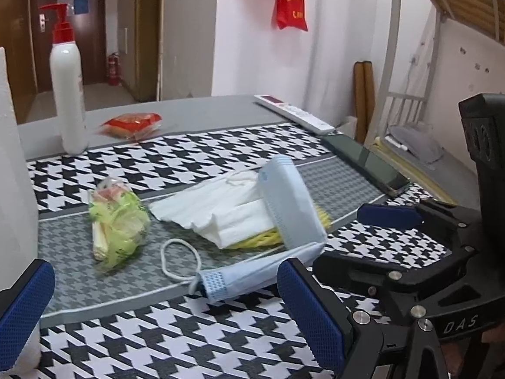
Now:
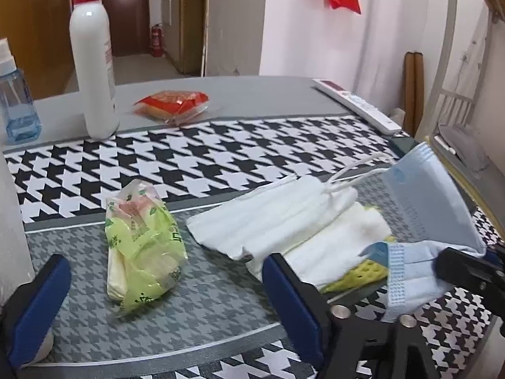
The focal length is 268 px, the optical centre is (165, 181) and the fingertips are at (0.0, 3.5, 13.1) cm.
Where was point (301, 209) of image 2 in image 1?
[237, 192]
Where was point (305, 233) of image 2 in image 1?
[239, 207]
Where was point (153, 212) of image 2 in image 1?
[123, 195]
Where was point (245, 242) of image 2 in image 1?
[192, 213]
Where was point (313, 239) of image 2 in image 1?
[245, 209]
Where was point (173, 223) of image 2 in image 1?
[137, 200]
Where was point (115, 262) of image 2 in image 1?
[98, 231]
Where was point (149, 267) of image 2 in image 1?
[124, 228]
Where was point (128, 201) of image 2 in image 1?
[104, 189]
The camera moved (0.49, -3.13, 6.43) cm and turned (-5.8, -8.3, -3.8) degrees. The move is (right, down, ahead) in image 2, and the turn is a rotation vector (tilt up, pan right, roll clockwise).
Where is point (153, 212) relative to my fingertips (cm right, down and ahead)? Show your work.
Match in image 1: (123, 195)
Lens distortion: small
Corrected for the turn = (123, 195) rotated by (5.8, 8.3, 3.8) degrees = (162, 166)
Parallax in y = 166 − 212 = -46 px
Pixels from centre = 166 − 181 = -15 px
Depth = (focal length × move down − pixels from centre × move ahead) ÷ parallax = (268 × (-3.13) − (-15) × 6.43) ÷ (-46) = (-838.84 − (-96.45)) ÷ (-46) = -742.39 ÷ (-46) = 16.1 cm
Right of the camera = (x − centre x) × depth ÷ focal length = (153 − 165) × 16.1 ÷ 268 = -0.7 cm
Down from the camera = (y − centre y) × depth ÷ focal length = (212 − 181) × 16.1 ÷ 268 = 1.9 cm
From the fingertips = (right, down, depth) − fingertips = (-0.7, 1.9, 16.1) − (0.0, 3.5, 13.1) = (-0.7, -1.6, 3.0) cm
Would the fingertips close on that exact spot? no
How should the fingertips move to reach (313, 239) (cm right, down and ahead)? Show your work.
Match in image 1: (245, 209)
Lens distortion: too large to triangulate
Depth ≈ 14.9 cm
Right of the camera ≈ 9.4 cm
Down from the camera ≈ 3.6 cm
From the fingertips = (right, down, depth) − fingertips = (9.4, 3.6, 14.9) − (0.0, 3.5, 13.1) = (9.4, 0.1, 1.8) cm
Would the fingertips close on that exact spot? no
